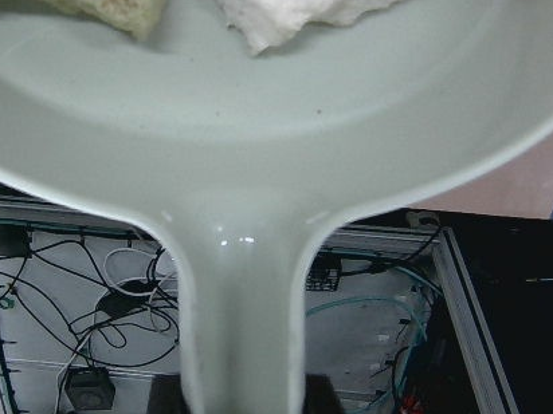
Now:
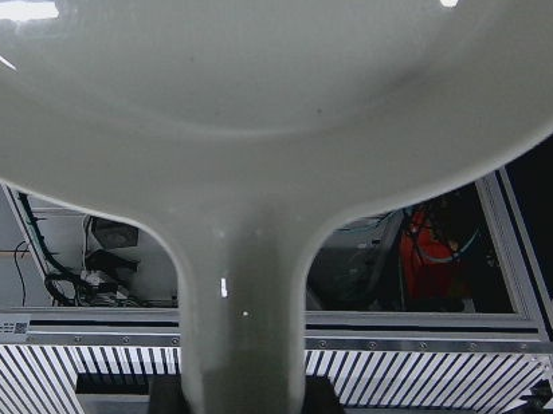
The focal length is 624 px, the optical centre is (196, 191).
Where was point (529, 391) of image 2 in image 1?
out of view
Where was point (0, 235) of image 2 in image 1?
out of view
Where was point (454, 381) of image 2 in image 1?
out of view
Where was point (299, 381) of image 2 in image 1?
moved
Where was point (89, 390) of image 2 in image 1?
out of view
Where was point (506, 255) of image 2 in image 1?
out of view
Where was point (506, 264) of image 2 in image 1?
out of view
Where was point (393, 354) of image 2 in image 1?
out of view
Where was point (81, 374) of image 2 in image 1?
out of view
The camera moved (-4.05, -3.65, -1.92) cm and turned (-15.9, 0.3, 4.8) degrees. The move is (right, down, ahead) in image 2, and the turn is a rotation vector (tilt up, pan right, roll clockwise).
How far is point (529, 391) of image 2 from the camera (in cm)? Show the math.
Same point in image 1: out of view, so can't triangulate
Depth ≈ 111.2 cm
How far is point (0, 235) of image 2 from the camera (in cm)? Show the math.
Same point in image 1: out of view, so can't triangulate
Depth ≈ 214.1 cm
